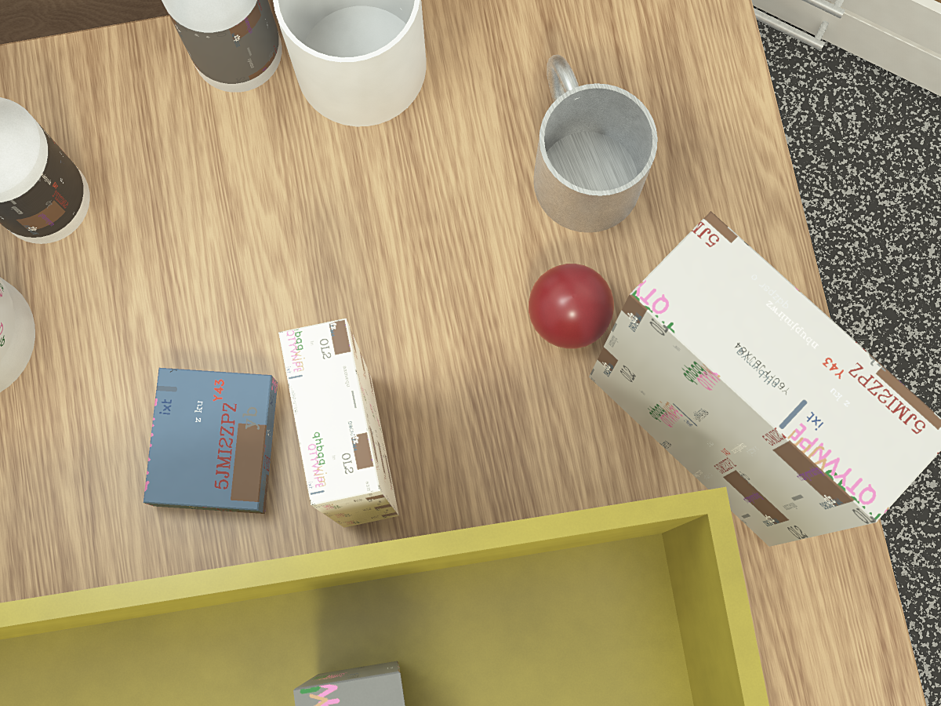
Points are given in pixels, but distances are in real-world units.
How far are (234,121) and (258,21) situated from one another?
8.9 centimetres

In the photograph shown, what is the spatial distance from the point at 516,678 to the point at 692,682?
0.359 ft

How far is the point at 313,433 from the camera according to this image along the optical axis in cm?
67.7

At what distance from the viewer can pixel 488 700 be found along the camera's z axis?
32.25 inches

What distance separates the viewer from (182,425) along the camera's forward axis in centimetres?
82.7

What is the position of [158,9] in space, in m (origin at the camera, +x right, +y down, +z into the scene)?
(-0.248, -0.273, 1.040)

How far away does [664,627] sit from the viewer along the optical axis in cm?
82.8

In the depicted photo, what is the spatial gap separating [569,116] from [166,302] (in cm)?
29.4

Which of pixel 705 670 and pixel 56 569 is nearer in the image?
pixel 705 670

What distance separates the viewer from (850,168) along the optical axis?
1613 mm

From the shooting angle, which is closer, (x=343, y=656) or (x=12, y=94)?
(x=343, y=656)

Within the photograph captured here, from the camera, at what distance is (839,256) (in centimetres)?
159.1

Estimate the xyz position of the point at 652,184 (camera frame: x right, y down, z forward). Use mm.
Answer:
(123, -114, 888)

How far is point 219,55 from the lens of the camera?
84.2 cm

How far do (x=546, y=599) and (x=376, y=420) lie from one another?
0.16 meters

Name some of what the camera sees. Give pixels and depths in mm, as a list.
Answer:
- mug (591, 152): 888 mm
- box (211, 441): 825 mm

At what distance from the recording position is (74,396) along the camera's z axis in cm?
86.0
